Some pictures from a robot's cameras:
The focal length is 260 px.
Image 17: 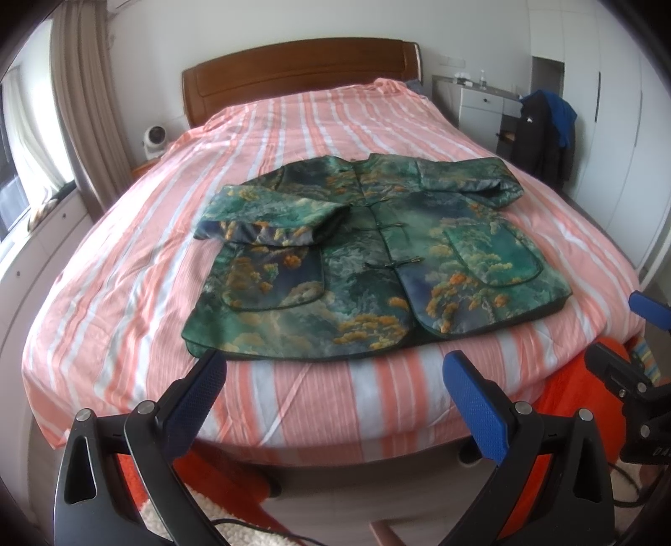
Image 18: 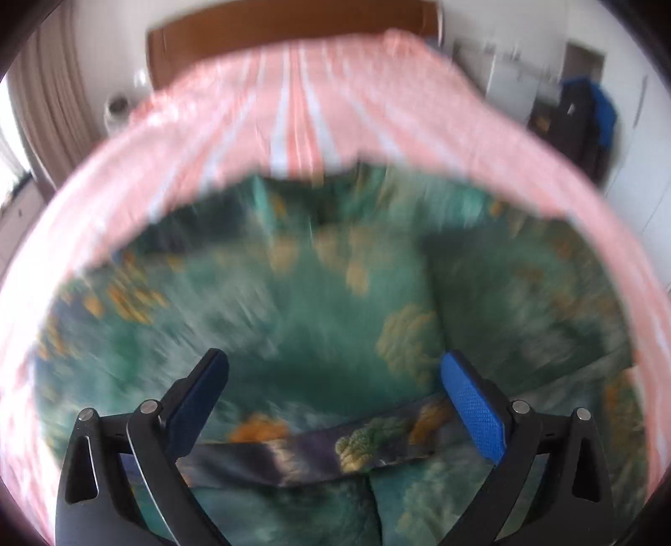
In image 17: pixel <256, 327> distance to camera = 28.4 centimetres
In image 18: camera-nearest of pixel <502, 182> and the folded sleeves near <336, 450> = The folded sleeves near <336, 450>
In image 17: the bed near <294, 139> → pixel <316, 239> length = 81.3 centimetres
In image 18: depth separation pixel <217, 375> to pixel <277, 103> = 49.6 centimetres
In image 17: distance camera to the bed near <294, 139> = 97.7 centimetres
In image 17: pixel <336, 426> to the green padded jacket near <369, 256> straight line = 22.7 centimetres
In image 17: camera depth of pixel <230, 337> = 27.4 centimetres
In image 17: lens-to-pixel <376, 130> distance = 101.4 centimetres
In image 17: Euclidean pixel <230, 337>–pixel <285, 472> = 54.8 centimetres
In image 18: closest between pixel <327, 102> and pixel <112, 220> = Pixel <112, 220>
